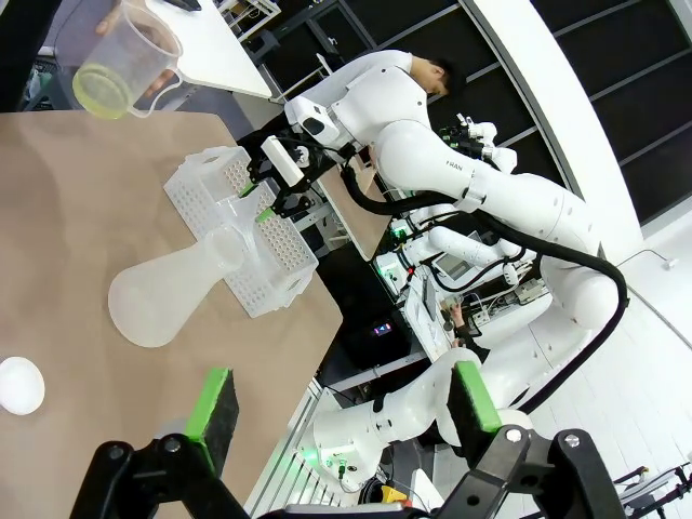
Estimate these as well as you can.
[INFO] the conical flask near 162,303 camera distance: 18.7 in
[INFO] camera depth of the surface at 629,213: 151.7 in
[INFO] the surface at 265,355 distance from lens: 24.3 in
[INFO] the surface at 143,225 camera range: 19.9 in
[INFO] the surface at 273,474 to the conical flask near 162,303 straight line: 16.3 in
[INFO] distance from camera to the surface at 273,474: 26.4 in
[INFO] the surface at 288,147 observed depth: 21.5 in
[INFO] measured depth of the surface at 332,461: 31.0 in
